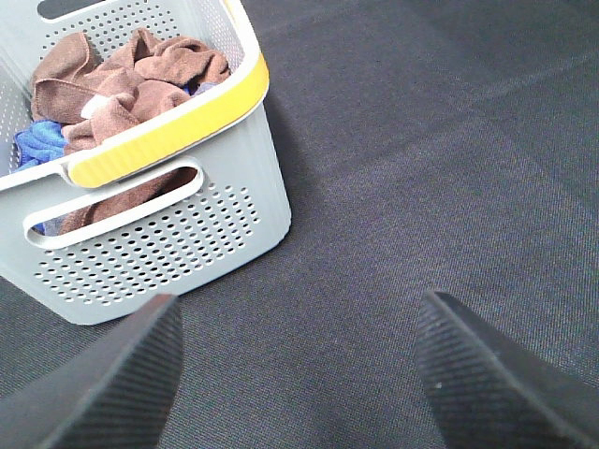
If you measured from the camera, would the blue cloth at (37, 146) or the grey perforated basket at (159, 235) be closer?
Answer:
the grey perforated basket
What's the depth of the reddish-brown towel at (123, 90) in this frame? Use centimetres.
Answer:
49.0 centimetres
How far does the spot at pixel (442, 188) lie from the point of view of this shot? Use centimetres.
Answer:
44.9 centimetres
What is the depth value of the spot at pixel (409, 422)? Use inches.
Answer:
12.9 inches
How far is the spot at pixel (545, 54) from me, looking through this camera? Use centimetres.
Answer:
54.2 centimetres
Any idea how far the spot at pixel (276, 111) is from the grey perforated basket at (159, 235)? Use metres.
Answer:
0.268 metres
